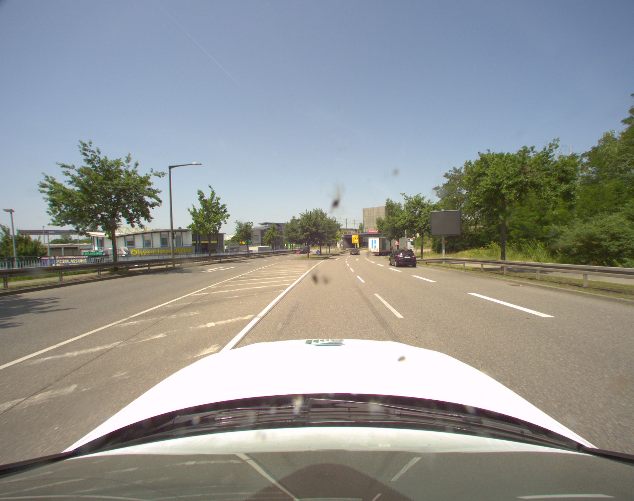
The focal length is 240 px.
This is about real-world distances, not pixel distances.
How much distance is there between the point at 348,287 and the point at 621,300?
7.80 m

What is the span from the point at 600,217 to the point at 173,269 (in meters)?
28.6

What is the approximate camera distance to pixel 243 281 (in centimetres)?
1164

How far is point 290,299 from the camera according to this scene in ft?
24.3

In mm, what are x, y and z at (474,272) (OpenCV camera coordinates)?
(9034, 1359, 14013)

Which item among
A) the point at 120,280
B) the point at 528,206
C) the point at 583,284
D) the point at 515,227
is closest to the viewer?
the point at 583,284

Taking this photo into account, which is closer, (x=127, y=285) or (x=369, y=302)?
(x=369, y=302)

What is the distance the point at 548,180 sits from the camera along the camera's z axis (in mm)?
12650

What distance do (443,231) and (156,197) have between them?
21642 mm

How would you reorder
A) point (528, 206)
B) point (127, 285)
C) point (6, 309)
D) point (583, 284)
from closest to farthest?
point (6, 309)
point (583, 284)
point (127, 285)
point (528, 206)

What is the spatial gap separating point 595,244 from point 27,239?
173ft

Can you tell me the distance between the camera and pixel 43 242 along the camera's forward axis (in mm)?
30908

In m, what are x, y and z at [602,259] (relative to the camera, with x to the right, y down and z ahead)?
(14.87, 0.54, 12.57)

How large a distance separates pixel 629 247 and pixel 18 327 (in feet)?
72.7

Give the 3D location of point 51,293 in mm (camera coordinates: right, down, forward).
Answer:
(-10116, 1636, 8894)

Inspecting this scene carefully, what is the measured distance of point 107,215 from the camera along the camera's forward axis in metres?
14.8

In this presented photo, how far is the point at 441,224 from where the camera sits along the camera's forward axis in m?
20.8

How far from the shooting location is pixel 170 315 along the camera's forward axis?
569 centimetres

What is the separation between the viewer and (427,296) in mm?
7770

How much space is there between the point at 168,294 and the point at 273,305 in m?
4.59

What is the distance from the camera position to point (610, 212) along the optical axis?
1400 cm

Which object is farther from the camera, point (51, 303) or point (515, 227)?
point (515, 227)

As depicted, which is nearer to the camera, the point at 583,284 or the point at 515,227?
the point at 583,284
